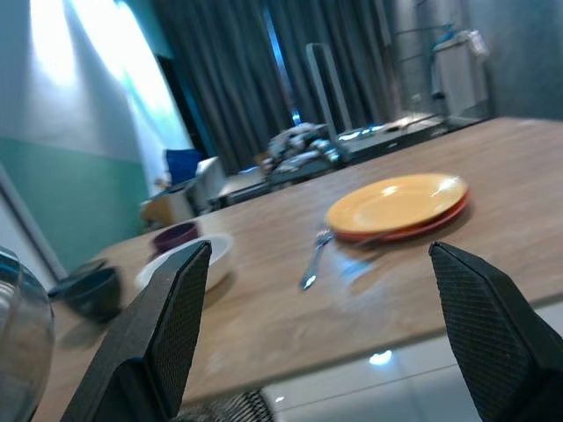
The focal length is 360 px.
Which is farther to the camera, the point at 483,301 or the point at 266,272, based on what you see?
the point at 266,272

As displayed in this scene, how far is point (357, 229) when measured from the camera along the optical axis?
19.90 inches

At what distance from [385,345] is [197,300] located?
26.7cm

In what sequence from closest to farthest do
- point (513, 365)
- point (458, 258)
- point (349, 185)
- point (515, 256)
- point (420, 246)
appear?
point (513, 365) < point (458, 258) < point (515, 256) < point (420, 246) < point (349, 185)

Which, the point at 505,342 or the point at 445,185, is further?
the point at 445,185

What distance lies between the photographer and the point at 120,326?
0.242 feet

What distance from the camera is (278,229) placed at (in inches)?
26.85

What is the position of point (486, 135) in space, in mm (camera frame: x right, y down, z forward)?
(471, -161, 823)

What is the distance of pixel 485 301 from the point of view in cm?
8.1

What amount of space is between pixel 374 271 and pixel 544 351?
1.199 ft

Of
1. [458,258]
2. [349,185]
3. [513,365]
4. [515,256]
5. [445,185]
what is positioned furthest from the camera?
[349,185]

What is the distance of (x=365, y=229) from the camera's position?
1.618 ft

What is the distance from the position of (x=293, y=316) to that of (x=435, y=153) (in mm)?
594

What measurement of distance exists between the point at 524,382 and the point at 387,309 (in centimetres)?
29.7

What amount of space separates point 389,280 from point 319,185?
502 millimetres

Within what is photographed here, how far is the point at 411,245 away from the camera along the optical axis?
1.475 feet

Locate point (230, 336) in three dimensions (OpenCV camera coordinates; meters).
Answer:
(-0.060, 0.149, 0.403)

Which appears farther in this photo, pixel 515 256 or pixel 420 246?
pixel 420 246

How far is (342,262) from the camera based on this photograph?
47.1cm

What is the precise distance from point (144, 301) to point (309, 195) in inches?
29.82

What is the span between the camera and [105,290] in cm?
49.6

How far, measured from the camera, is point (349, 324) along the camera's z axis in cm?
34.9

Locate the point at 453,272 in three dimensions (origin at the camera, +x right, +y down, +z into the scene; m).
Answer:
(0.046, 0.018, 0.095)
